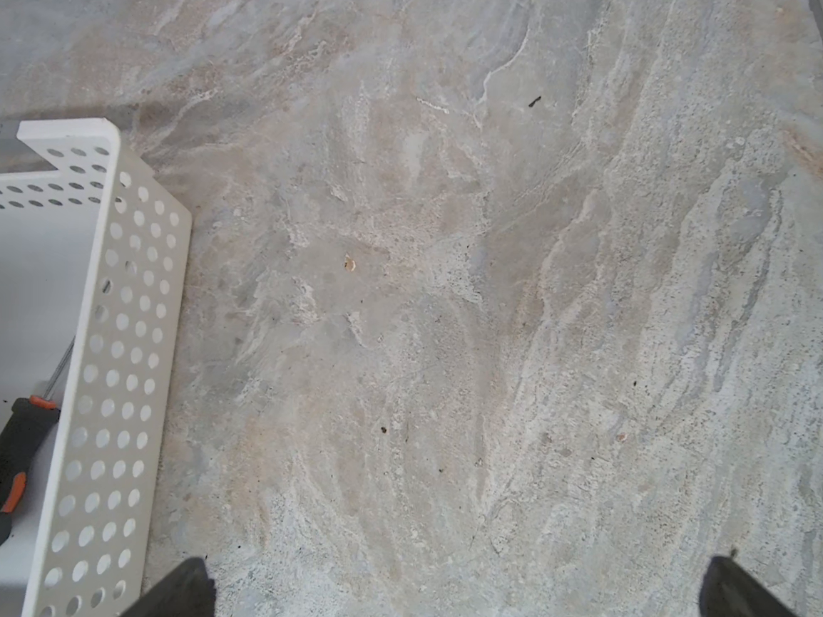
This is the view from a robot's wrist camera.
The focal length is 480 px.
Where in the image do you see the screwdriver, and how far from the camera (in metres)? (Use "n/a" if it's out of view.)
(8, 450), 0.302 m
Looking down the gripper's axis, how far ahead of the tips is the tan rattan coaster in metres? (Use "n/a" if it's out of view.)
n/a
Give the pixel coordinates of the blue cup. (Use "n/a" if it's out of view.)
n/a
